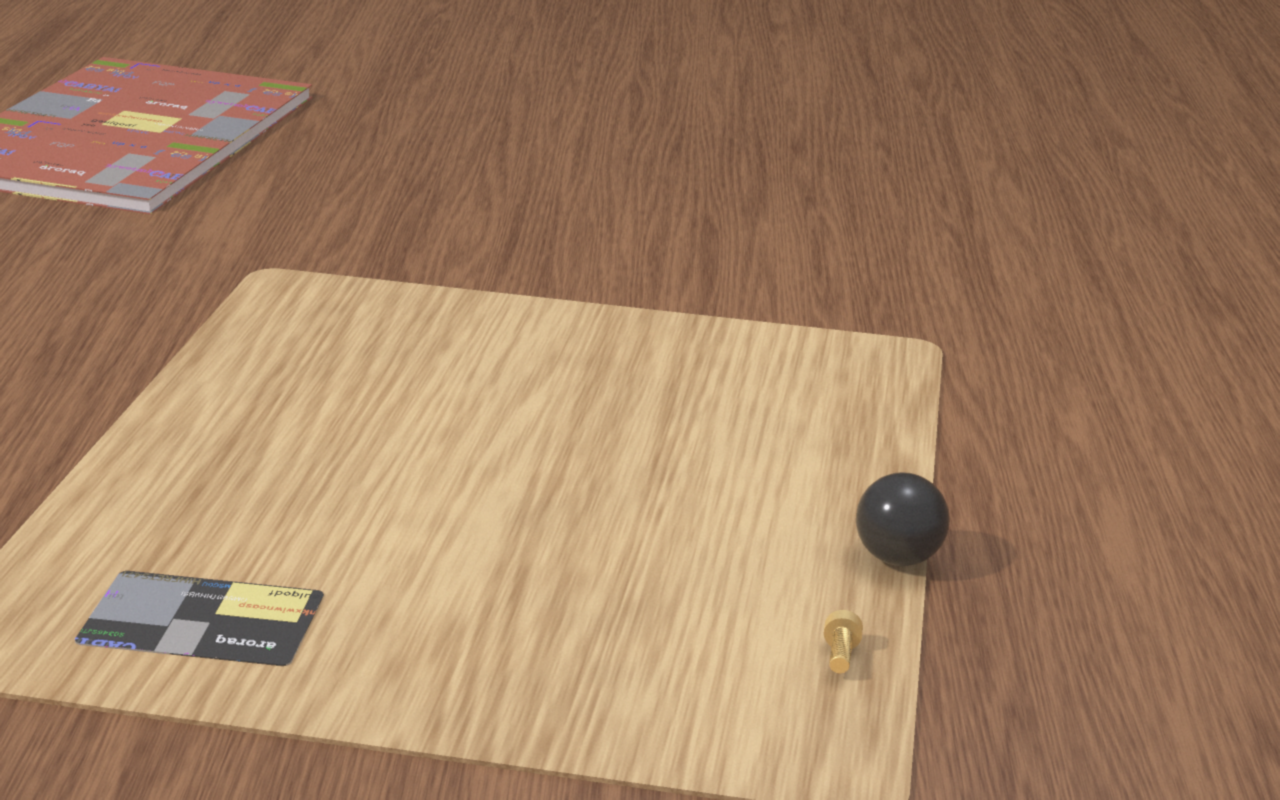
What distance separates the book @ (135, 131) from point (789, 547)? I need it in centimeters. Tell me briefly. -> Straight-line distance, the book @ (135, 131) to point (789, 547): 61.3 cm.
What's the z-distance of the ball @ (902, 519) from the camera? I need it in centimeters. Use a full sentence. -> Measured from the camera, the ball @ (902, 519) is 81.5 cm away.
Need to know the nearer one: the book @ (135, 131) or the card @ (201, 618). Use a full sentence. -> From the camera's viewpoint, the closer of the book @ (135, 131) and the card @ (201, 618) is the card.
